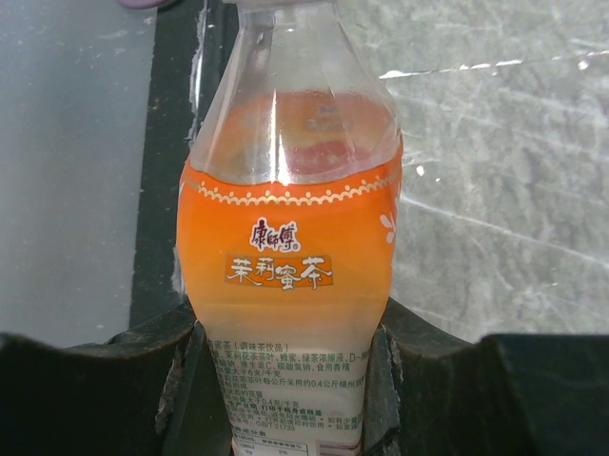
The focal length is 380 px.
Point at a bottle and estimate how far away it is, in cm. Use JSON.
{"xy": [290, 180], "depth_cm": 7.9}
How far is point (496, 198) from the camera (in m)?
0.276
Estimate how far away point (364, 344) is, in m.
0.070
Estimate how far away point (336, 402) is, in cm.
5.3
